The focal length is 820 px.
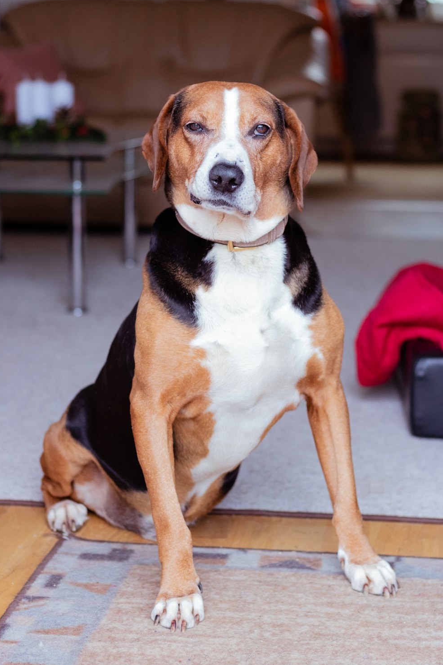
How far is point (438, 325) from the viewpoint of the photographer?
98.9 inches

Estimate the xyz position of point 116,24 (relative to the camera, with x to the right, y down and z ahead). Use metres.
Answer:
(-0.76, -2.25, 6.01)

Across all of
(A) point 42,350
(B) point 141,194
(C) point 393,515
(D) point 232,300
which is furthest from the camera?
(B) point 141,194

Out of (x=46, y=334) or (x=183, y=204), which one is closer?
(x=183, y=204)

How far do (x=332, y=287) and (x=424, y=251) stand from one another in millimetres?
988

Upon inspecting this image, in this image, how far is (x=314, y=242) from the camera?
16.3 feet

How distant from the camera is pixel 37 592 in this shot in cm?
166

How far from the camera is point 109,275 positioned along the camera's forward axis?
4.23 metres

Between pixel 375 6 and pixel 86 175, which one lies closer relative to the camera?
pixel 86 175

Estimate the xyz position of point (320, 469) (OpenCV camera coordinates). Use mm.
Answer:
(270, 375, 2258)

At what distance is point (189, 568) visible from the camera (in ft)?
5.17

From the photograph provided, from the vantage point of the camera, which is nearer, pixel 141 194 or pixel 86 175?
pixel 86 175

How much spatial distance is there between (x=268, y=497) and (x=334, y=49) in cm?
569

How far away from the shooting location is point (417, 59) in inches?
331

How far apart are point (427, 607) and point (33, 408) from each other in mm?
1471

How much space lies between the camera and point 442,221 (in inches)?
220

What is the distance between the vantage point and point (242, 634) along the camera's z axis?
59.9 inches

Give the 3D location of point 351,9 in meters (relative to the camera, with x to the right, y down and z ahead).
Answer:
(1.34, -3.34, 8.53)

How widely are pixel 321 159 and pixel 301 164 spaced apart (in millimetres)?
7228

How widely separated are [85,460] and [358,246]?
3.29 meters

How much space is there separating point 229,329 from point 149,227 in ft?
12.4

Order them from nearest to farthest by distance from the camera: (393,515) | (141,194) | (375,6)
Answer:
(393,515) < (141,194) < (375,6)

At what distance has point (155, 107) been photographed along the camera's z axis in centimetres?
586
